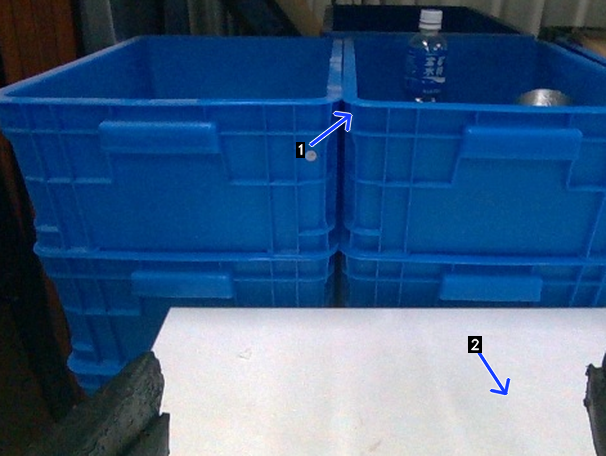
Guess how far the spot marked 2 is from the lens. 0.423 m.
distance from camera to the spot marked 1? 0.467 m.
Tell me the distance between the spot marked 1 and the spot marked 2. 0.276 m.
